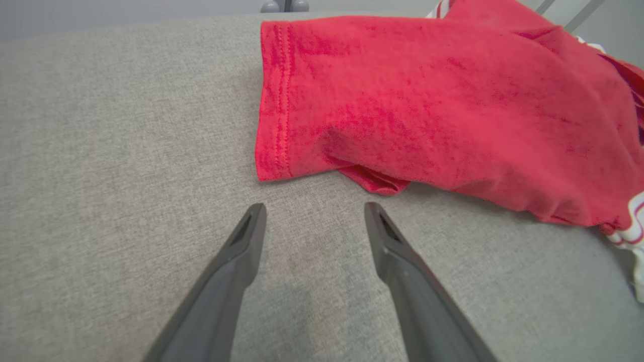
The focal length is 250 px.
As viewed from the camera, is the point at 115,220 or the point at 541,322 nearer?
the point at 115,220

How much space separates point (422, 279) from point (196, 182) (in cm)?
11.9

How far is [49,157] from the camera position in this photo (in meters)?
0.12

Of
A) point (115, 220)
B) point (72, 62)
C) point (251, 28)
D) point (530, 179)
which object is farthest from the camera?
point (251, 28)

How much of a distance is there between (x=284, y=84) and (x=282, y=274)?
0.10 metres

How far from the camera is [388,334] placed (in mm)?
120

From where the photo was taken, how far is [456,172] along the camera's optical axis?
13.2 cm

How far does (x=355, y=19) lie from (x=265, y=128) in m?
0.08

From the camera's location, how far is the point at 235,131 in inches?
6.05

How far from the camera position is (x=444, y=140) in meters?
0.13

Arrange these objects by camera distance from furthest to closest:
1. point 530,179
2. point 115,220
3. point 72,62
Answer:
1. point 72,62
2. point 530,179
3. point 115,220

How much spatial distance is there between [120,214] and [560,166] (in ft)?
0.83

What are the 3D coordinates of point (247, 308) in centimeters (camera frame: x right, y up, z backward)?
(-3.4, -5.3, -11.0)

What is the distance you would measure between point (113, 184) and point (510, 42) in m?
0.22

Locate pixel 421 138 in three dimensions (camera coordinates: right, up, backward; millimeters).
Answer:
(51, 28, -126)

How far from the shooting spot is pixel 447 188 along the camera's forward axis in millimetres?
140

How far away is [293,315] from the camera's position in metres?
0.11

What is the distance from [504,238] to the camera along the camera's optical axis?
0.541ft

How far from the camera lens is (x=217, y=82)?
17.3 cm

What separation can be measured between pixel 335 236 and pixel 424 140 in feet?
0.23

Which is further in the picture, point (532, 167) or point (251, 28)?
point (251, 28)

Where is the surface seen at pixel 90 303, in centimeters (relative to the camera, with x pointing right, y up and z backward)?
(-9.6, -4.6, -9.8)

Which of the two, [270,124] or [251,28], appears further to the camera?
[251,28]
